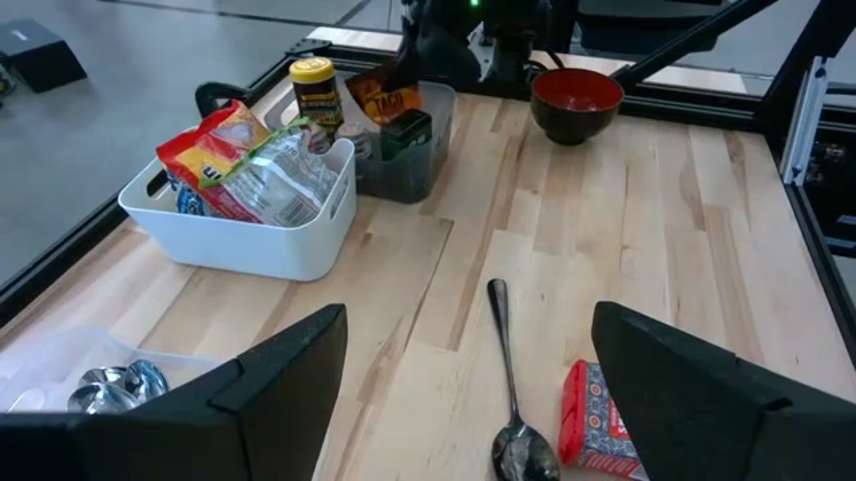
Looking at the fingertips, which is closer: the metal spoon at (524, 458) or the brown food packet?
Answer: The metal spoon.
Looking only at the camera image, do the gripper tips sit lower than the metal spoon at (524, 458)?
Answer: No.
